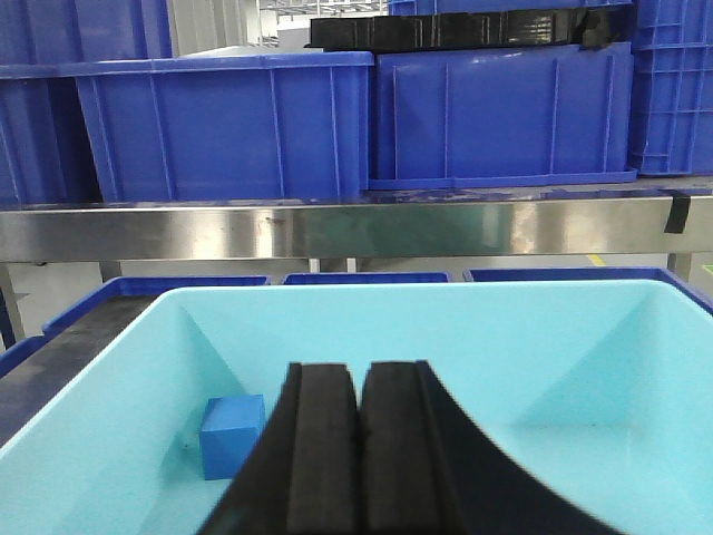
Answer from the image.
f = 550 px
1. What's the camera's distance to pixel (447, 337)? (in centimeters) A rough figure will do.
roughly 36 centimeters
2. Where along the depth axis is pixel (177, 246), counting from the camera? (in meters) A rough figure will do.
roughly 0.60 meters
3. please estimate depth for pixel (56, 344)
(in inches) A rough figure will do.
roughly 21 inches
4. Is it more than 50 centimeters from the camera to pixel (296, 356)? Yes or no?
no
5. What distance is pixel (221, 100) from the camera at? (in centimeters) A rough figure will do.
roughly 62 centimeters
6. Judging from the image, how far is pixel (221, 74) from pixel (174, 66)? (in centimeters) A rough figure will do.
roughly 5 centimeters
